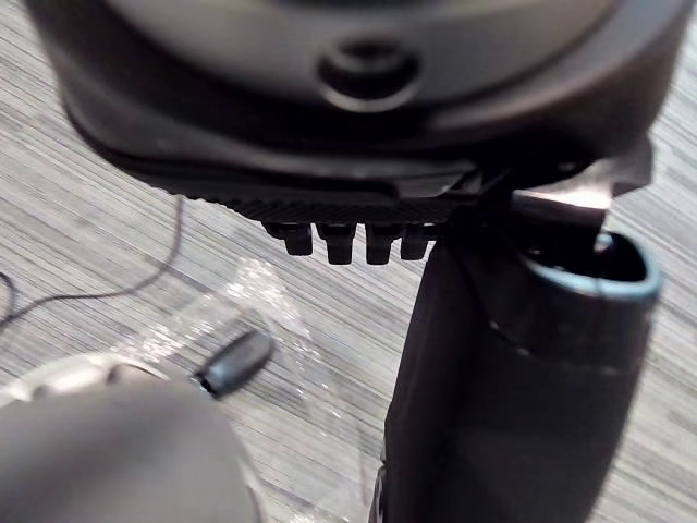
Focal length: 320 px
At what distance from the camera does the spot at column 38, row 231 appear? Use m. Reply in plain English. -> The distance from the camera to the spot at column 38, row 231 is 0.626 meters.
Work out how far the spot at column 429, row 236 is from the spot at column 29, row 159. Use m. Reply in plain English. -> A straight line from the spot at column 429, row 236 to the spot at column 29, row 159 would be 0.899 meters long.
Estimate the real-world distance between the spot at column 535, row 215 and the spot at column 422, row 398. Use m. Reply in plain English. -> In the real scene, the spot at column 535, row 215 and the spot at column 422, row 398 are separated by 0.039 meters, point to point.
